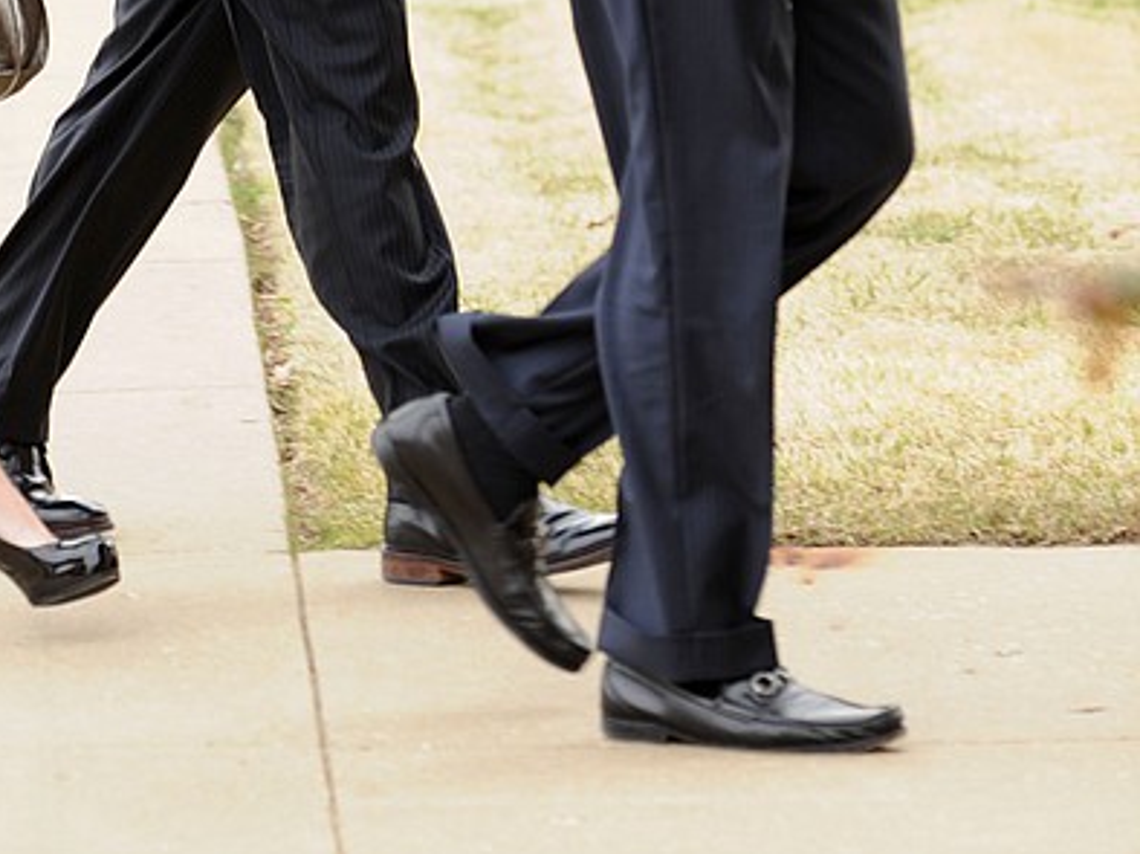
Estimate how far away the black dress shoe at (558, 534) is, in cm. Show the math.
Opposite edges: (383, 538), (612, 550)
Actual span parallel to the image plane ≈ 27.1 cm
Apparent span = √((612 − 383)² + (550 − 538)²) = 229 px
Focal length ≈ 7780 px
Distance from the camera = focal length × actual span ÷ apparent span = 7780 × 27.1 ÷ 229 = 920.7 cm
